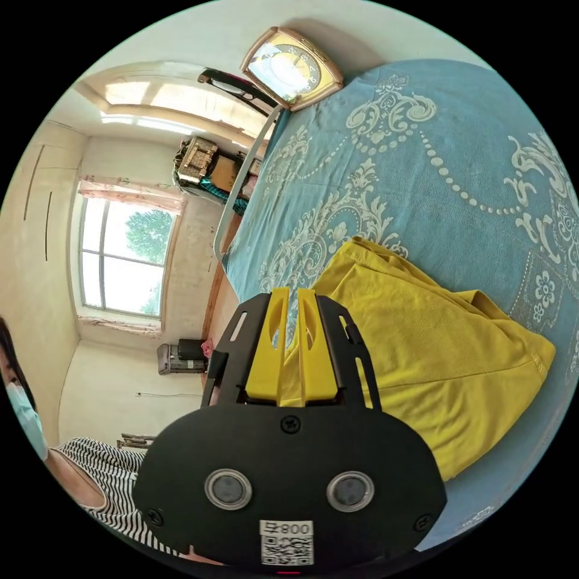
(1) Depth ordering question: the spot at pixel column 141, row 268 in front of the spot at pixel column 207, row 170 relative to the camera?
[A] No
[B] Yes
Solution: A
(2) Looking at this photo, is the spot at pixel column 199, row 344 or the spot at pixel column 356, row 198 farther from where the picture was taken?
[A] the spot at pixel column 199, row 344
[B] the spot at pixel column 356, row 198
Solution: A
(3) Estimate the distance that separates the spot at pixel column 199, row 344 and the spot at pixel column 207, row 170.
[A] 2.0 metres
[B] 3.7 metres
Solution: B
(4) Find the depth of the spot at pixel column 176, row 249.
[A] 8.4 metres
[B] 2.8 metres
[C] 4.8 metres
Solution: B
